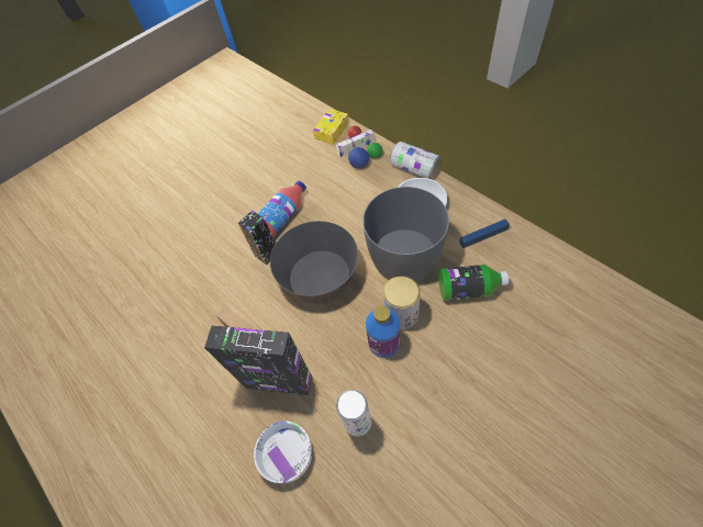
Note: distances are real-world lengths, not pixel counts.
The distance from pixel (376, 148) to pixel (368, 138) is 6.4cm.
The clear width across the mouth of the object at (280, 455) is 9.8cm.
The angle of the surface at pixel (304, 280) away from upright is 90 degrees.
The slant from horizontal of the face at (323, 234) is 73 degrees.
